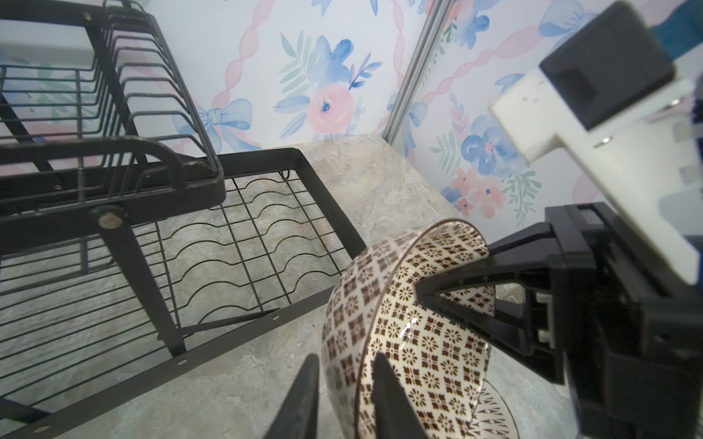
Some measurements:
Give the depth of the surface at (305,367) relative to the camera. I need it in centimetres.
~8 cm
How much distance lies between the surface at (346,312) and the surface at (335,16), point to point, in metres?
~0.56 m
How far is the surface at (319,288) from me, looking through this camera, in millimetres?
~386 mm
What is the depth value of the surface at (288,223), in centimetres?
~44 cm
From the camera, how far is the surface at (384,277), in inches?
~4 in
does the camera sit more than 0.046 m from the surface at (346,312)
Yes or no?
yes
